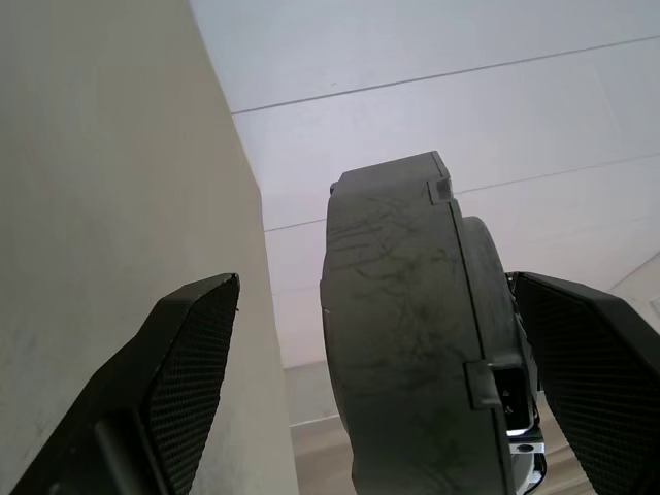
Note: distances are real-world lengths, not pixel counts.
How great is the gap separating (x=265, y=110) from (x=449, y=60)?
286mm

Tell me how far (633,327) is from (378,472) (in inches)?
2.16

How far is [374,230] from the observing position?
0.10m

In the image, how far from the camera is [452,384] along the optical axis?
82mm

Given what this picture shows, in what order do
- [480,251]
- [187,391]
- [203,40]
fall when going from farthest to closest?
[203,40] → [480,251] → [187,391]

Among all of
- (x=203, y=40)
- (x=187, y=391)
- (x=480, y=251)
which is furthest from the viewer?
(x=203, y=40)

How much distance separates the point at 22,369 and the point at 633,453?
0.16 metres

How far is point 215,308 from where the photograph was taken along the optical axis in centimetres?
9.1

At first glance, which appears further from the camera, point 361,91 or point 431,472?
point 361,91

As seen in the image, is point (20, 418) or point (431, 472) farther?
point (20, 418)

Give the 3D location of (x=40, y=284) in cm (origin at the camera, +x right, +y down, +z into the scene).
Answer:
(-10.4, 1.2, 14.4)

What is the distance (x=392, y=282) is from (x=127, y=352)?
0.06 meters

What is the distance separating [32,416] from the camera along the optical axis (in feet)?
0.42

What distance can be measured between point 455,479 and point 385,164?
8.7cm

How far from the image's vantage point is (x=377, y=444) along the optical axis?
83 millimetres

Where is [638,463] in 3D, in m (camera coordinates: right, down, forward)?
(0.049, 0.034, 0.063)

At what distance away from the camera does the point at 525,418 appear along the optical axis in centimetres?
9.3

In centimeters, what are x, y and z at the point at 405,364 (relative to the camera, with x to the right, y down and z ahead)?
(1.6, 2.4, 8.5)

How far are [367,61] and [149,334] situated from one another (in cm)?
59.8

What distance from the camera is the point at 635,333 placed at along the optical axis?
0.219ft

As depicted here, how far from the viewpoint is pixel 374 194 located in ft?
0.36

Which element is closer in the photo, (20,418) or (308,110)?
(20,418)

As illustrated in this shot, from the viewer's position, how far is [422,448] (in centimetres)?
8.1
